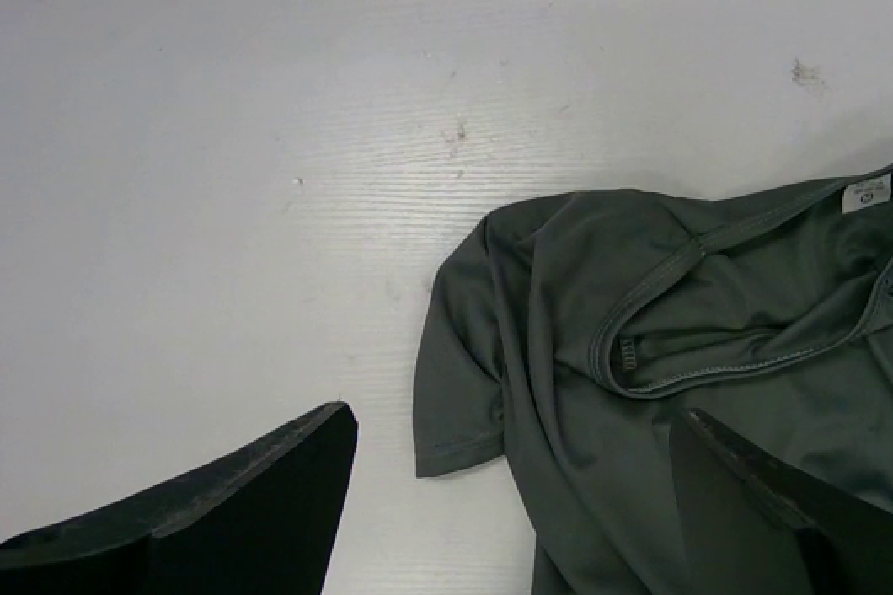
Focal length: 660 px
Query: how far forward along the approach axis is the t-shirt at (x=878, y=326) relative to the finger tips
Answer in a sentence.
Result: In the gripper's forward direction, the gap from the tips to the t-shirt measures 14.0 cm.
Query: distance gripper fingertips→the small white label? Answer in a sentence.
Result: Distance from the claw tips to the small white label is estimated at 29.0 cm.
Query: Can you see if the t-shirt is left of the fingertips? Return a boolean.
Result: false
